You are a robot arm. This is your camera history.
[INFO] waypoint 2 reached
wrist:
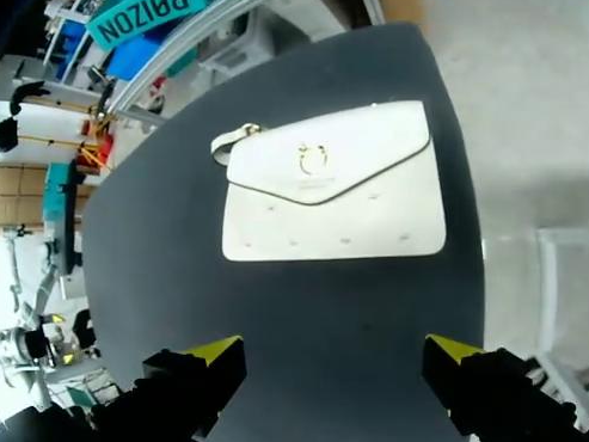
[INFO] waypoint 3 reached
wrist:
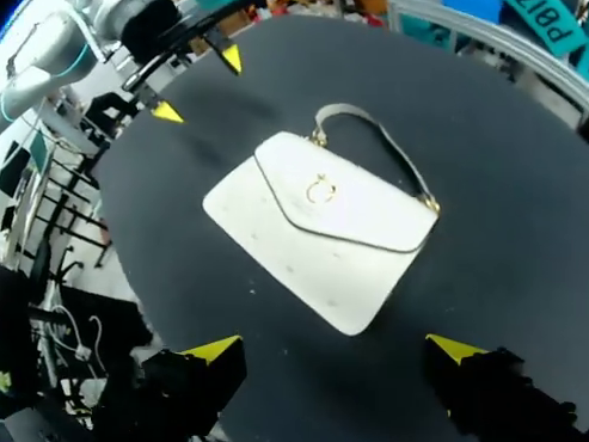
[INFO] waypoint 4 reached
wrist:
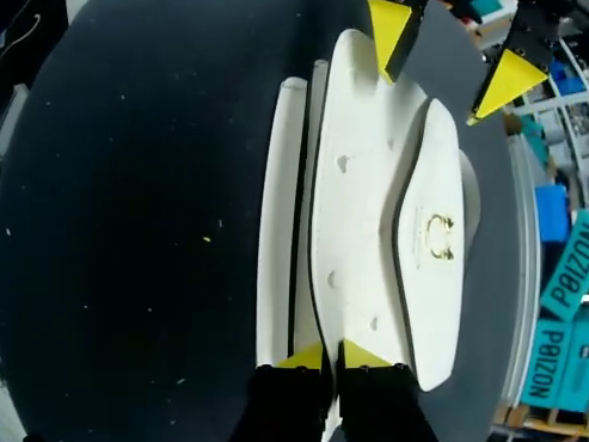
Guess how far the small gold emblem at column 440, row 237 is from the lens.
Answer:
Around 135 millimetres.
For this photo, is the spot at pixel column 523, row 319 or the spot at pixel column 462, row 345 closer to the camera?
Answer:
The spot at pixel column 462, row 345 sits closer.
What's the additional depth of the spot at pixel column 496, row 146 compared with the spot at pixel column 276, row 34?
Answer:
Roughly 185 millimetres farther from the camera.
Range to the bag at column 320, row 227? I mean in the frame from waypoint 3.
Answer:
Around 207 millimetres.
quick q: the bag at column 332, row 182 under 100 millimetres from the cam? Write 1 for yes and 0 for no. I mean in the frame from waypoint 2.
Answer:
0
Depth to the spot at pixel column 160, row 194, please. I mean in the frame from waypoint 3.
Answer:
The camera is 372 millimetres from the spot at pixel column 160, row 194.
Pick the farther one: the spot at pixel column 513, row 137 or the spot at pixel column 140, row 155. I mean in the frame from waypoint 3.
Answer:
That's the spot at pixel column 140, row 155.
